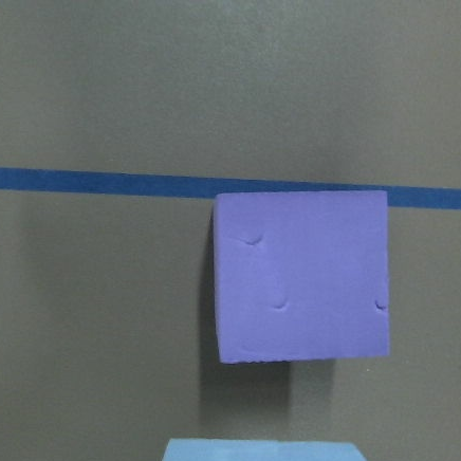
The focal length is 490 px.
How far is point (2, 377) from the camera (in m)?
0.226
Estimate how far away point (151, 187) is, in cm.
22.7
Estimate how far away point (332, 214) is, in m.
0.172
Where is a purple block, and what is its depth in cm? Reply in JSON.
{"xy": [301, 256], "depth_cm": 17.2}
